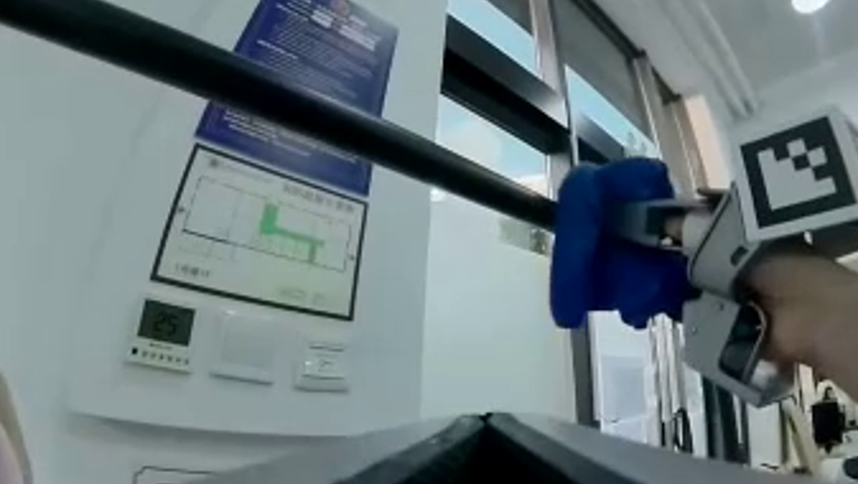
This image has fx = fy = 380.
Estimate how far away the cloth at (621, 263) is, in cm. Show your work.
True size ≈ 11.8 cm
Edge pixels: (618, 161), (624, 322)
Apparent size = √((624 − 618)² + (322 − 161)²) = 161 px
Depth = focal length × true size / apparent size = 380 × 11.8 / 161 = 27.9 cm
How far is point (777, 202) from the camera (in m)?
0.166
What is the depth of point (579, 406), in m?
1.408
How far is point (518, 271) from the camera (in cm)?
144.6
